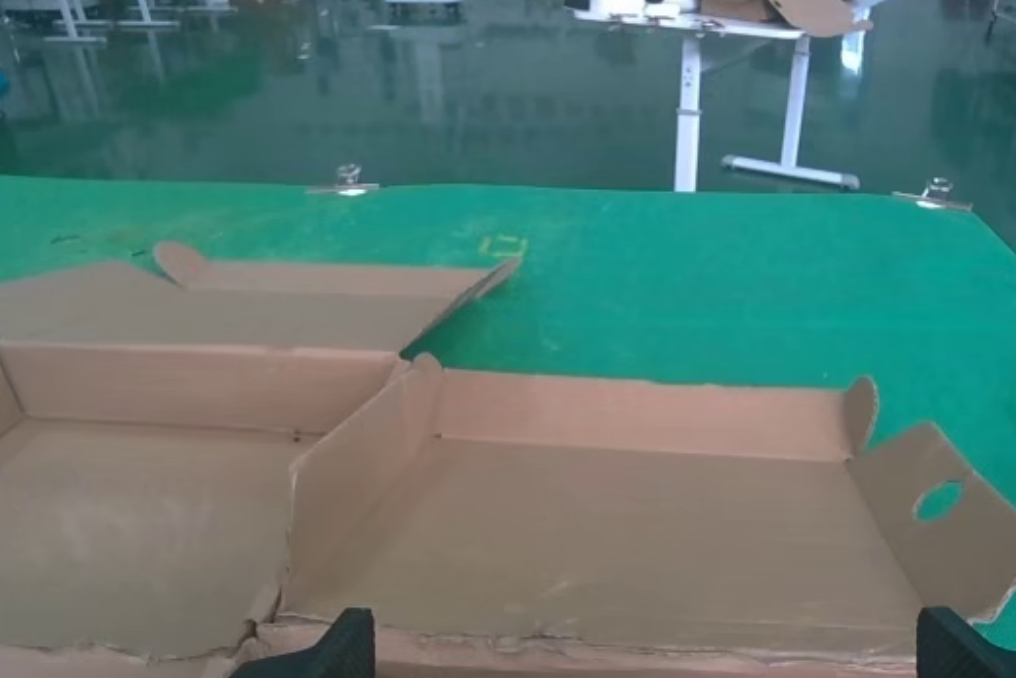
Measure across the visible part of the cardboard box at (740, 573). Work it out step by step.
Physical span ≈ 26.0 cm
Edges: (292, 549), (1014, 588)
Span in pixels = √((1014 − 292)² + (588 − 549)²) = 723 px
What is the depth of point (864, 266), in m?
0.65
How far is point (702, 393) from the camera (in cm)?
42.4
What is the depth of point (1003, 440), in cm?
43.7
